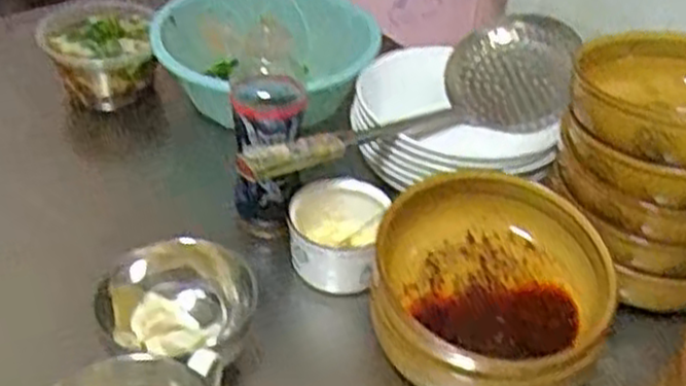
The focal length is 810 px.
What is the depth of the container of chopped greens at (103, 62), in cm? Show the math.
Opposite edges: (38, 46), (151, 46)
Real size ≈ 13.6 cm
Size in pixels = 151 − 38 = 113 px
Depth = focal length × real size ÷ size in pixels = 810 × 13.6 ÷ 113 = 97.5 cm
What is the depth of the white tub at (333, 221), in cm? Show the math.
Opposite edges: (341, 176), (341, 295)
Real size ≈ 11.2 cm
Size in pixels = 295 − 176 = 119 px
Depth = focal length × real size ÷ size in pixels = 810 × 11.2 ÷ 119 = 76.2 cm
